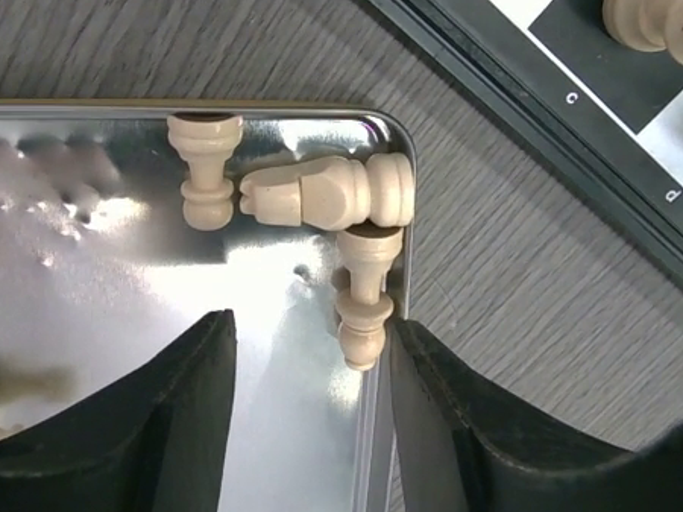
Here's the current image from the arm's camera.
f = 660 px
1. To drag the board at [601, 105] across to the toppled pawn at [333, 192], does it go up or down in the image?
Down
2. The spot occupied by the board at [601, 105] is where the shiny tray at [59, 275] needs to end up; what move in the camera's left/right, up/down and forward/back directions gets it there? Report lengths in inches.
Right by 5.0 in, up by 1.5 in and back by 1.2 in
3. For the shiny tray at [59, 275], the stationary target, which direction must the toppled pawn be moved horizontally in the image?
Left
